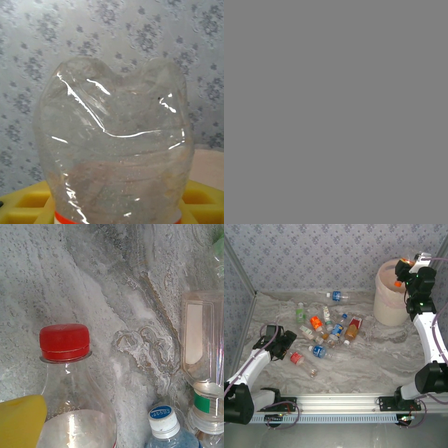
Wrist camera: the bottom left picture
Operator: from the fingertips, is the blue-and-white-capped bottle located at x=167, y=424 under 6.4 centimetres away
Yes or no?
Robot: No.
